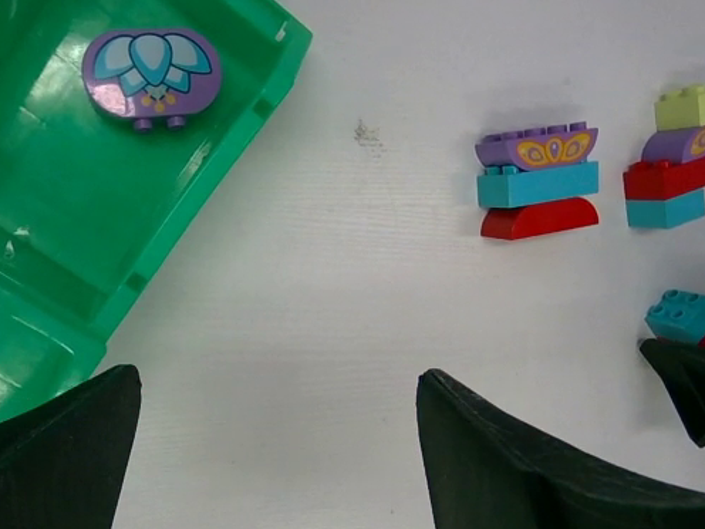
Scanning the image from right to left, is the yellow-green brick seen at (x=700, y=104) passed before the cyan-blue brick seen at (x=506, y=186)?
Yes.
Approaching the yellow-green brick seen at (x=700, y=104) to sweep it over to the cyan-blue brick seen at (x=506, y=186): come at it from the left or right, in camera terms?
Right.
